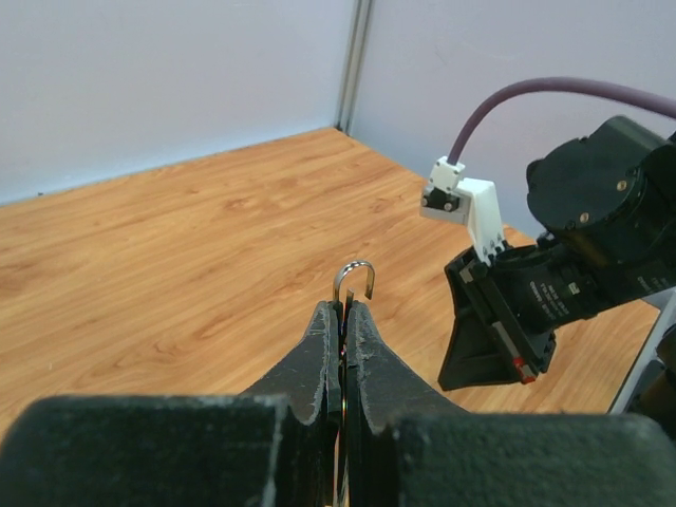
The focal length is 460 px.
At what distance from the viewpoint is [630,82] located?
2.132 feet

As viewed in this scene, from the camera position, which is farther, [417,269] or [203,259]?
[417,269]

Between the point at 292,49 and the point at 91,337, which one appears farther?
the point at 292,49

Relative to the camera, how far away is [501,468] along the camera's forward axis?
0.03 meters

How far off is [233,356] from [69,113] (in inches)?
16.79

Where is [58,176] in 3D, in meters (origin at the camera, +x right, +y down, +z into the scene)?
(-0.403, -0.111, 0.663)

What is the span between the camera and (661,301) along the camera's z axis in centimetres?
70.3

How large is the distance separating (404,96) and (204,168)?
42.6cm

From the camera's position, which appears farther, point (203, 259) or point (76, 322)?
point (203, 259)

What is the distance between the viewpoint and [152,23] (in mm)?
648

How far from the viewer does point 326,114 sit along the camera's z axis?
3.296 ft

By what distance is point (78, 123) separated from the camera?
646 mm

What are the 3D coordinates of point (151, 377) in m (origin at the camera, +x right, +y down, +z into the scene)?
(-0.179, 0.120, 0.440)

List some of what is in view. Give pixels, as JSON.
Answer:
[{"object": "keyring", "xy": [353, 277]}]

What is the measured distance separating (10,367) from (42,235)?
8.21 inches

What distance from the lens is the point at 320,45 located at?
89.0 cm

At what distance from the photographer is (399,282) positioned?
618 mm

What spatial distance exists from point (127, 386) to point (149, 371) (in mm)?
24
